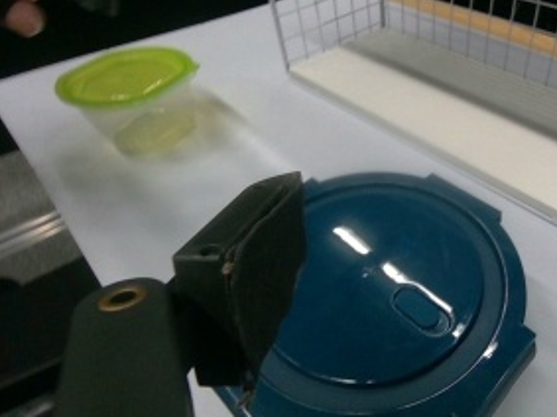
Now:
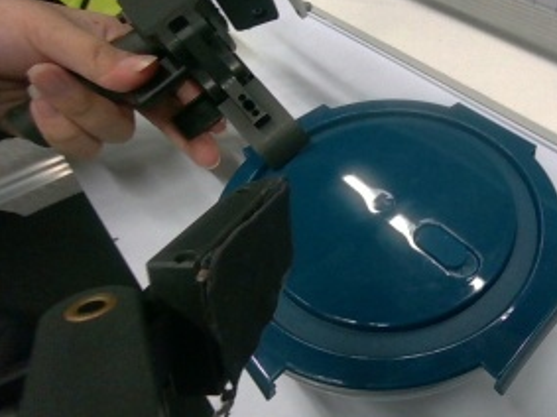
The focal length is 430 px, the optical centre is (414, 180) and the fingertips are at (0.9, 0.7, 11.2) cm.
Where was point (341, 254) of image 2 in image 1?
[327, 318]
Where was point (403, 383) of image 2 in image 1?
out of view
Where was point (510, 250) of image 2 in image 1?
[478, 310]
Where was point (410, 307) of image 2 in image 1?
[389, 365]
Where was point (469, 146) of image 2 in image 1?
[441, 214]
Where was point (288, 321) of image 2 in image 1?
[278, 380]
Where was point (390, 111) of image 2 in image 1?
[371, 183]
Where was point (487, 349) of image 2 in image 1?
[457, 401]
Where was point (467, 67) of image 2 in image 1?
[442, 132]
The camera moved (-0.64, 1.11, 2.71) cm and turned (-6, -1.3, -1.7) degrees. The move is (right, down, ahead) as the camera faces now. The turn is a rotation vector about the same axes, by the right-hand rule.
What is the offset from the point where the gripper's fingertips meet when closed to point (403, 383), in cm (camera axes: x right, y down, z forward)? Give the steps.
Match in image 1: out of view, so can't triangulate
Estimated depth ≈ 13.7 cm
Right of the camera = (x - centre x) · depth / focal length = (403 - 414) · 13.7 / 430 = -0.4 cm
Down from the camera = (y - centre y) · depth / focal length = (383 - 180) · 13.7 / 430 = 6.5 cm
Offset = (right, down, depth) - fingertips = (-0.4, 6.5, 13.7) - (0.9, 0.7, 11.2) = (-1.3, 5.8, 2.5) cm
Between the fingers? no
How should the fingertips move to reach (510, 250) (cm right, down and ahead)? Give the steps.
Match in image 1: (478, 310)
Lens distortion: small
With the camera's turn undone = (478, 310) rotated by (6, 1.3, 1.7) degrees = (483, 264)
Shift in x = 483 - 510 = -27 px
Pixels from centre = 483 - 414 = 69 px
Depth = (focal length · move right - pixels from centre · move ahead) / shift = (430 · (-0.64) - 69 · 2.71) / (-27) = (-275.2 - 186.99) / (-27) = -462.19 / (-27) = 17.1 cm
Right of the camera = (x - centre x) · depth / focal length = (510 - 414) · 17.1 / 430 = 3.8 cm
Down from the camera = (y - centre y) · depth / focal length = (250 - 180) · 17.1 / 430 = 2.8 cm
Offset = (right, down, depth) - fingertips = (3.8, 2.8, 17.1) - (0.9, 0.7, 11.2) = (2.9, 2.1, 5.9) cm
Between the fingers? no
